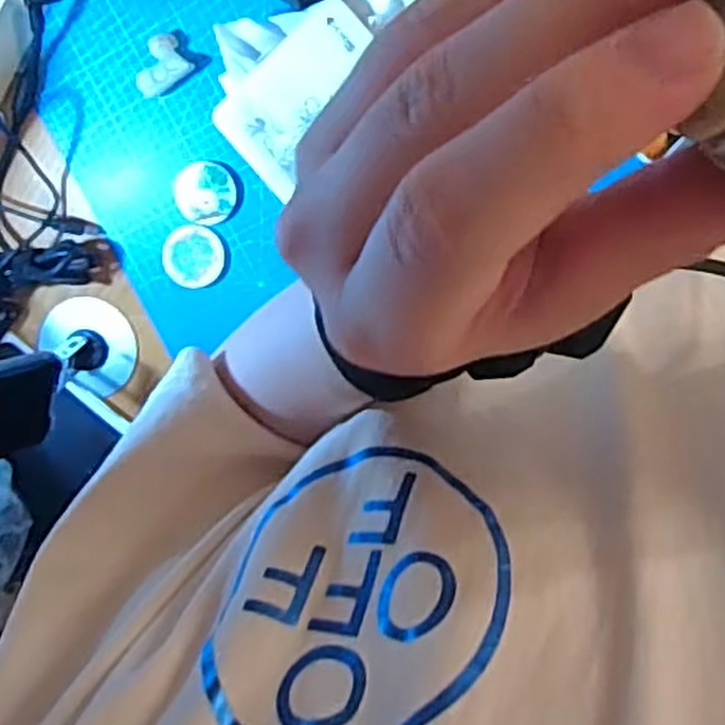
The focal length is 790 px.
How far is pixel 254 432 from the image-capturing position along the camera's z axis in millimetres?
339

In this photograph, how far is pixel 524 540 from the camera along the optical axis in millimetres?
252

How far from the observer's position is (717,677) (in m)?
0.22

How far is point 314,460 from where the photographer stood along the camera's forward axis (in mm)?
288

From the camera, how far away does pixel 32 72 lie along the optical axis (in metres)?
0.74

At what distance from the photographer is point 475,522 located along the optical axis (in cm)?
25.2

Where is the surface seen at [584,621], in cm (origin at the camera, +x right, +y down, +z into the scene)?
(6.5, 7.0, 23.6)

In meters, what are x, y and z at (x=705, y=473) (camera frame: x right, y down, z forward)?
(0.121, 0.036, 0.275)

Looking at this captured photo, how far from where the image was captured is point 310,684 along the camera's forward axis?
236 millimetres

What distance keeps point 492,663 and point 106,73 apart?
0.68m

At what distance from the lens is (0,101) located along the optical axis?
737mm

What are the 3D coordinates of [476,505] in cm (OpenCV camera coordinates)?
(3.8, 4.1, 25.8)

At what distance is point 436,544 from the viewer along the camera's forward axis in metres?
0.25

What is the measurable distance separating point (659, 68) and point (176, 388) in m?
0.28

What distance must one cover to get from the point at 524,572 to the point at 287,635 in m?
0.07
